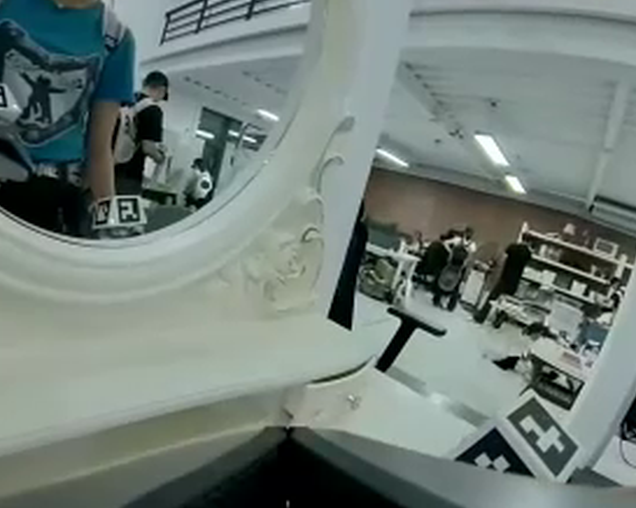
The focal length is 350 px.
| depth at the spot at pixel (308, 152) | 0.5 m |
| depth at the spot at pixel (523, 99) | 3.0 m |
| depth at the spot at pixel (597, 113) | 2.6 m |
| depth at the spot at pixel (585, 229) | 4.4 m |
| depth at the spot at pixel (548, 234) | 4.6 m |
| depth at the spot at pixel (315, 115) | 0.5 m |
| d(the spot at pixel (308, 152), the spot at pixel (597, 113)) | 3.4 m |
